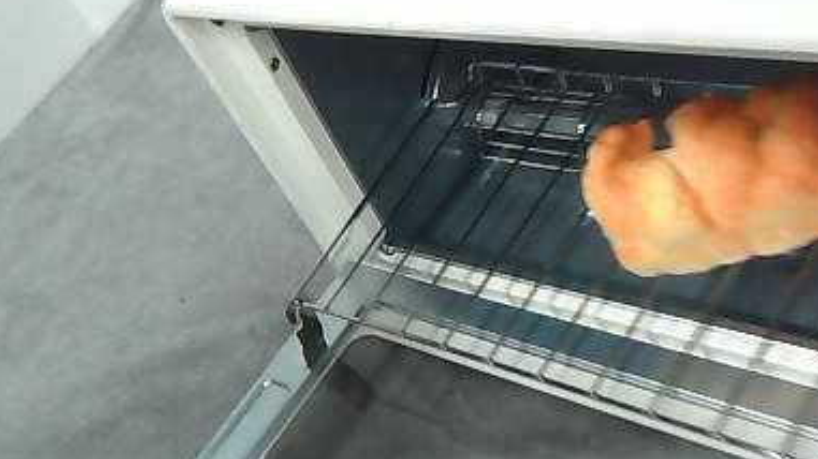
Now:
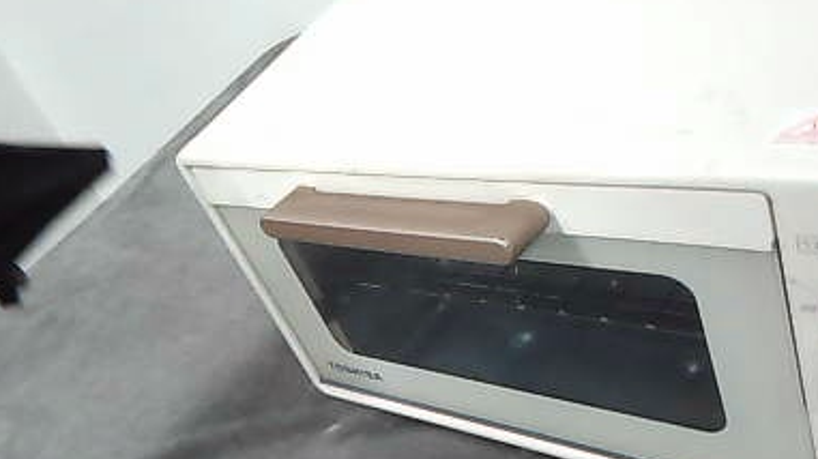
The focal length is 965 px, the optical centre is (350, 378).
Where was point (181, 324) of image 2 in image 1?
[185, 195]
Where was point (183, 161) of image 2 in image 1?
[170, 10]
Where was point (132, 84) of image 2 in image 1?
out of view
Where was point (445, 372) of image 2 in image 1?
[495, 265]
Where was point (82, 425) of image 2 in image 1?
[82, 313]
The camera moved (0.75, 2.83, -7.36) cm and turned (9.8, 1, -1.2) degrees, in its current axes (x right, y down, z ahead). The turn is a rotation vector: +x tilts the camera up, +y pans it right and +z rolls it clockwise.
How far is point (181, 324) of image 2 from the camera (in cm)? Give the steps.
Match in image 1: (185, 195)
Lens distortion: small
With the camera's turn undone = (185, 195) rotated by (-9.8, -1, 1.2) degrees = (173, 358)
Parallax in y = 358 − 324 = 34 px
Pixels from centre = 358 − 378 = -20 px
Depth = (focal length × move down − pixels from centre × move ahead) ÷ parallax = (965 × 2.83 − (-20) × (-7.36)) ÷ 34 = (2730.95 − 147.2) ÷ 34 = 2583.75 ÷ 34 = 76.0 cm
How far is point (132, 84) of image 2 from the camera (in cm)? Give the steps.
Match in image 1: out of view, so can't triangulate
Depth ≈ 137.2 cm
